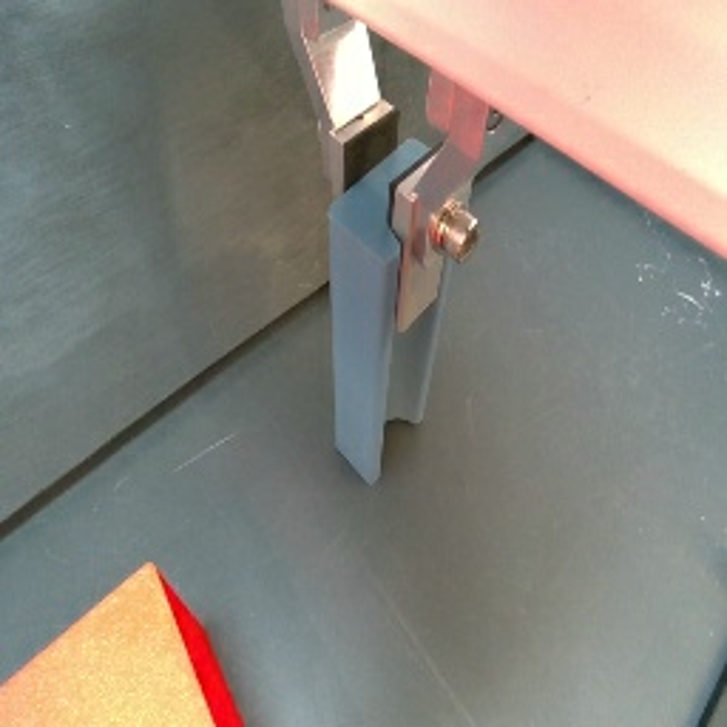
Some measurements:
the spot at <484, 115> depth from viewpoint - 9 centimetres.
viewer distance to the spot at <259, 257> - 23 centimetres.
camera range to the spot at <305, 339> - 24 centimetres.
